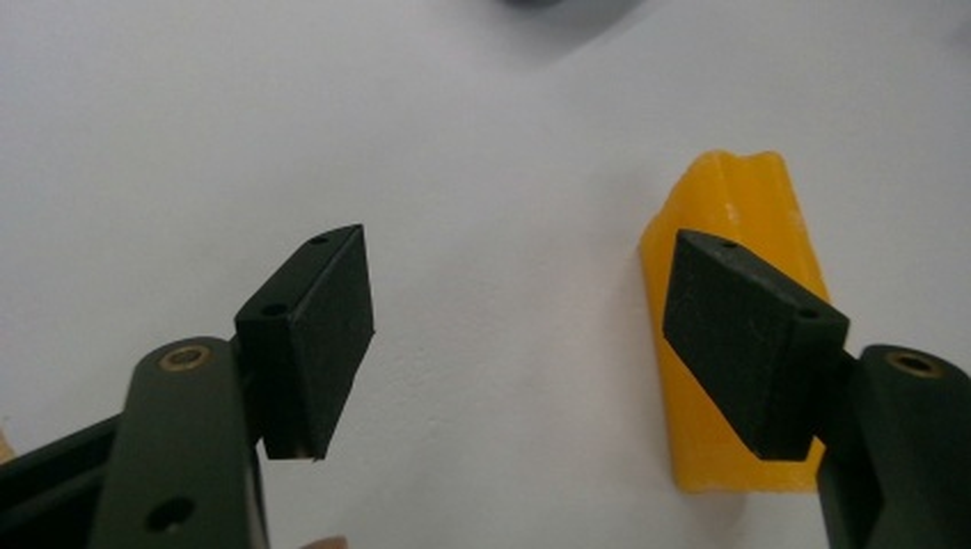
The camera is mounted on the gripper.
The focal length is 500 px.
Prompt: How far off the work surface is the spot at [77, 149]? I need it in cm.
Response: Its height is 0.0cm.

